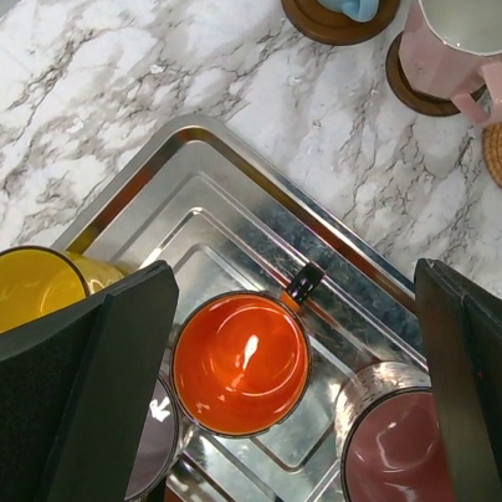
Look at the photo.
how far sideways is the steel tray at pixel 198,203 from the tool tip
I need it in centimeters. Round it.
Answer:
left 9 centimeters
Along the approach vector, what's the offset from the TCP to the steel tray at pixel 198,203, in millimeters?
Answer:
185 millimeters
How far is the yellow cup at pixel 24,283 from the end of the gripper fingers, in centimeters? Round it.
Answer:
29 centimeters
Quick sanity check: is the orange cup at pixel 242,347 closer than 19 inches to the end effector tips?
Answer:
yes
